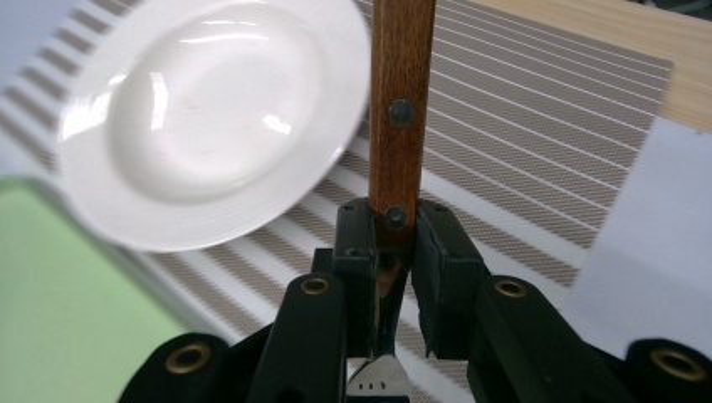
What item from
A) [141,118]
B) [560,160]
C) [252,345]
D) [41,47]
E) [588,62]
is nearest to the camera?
[252,345]

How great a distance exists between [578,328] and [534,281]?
0.028m

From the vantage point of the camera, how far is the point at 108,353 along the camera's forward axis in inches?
8.44

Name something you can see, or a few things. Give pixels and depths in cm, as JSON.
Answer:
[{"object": "brown wooden handle", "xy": [400, 93], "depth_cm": 7.6}]

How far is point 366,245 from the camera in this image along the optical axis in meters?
0.077

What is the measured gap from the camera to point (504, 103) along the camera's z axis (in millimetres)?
222

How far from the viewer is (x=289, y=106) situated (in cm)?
24.2

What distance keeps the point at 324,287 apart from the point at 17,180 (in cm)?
31.6

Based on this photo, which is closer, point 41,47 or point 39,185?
point 39,185

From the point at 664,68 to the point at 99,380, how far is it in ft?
1.275

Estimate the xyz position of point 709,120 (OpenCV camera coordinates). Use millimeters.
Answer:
(197, -45, 202)

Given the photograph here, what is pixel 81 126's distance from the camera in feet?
0.793

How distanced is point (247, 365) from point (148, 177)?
0.693ft

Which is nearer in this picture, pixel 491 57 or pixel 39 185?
pixel 491 57

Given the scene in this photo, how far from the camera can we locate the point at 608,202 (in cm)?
19.0

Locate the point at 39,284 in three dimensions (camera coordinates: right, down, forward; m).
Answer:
(-0.211, 0.056, 0.242)

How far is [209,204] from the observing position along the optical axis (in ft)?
0.680

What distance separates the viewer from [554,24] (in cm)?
25.4
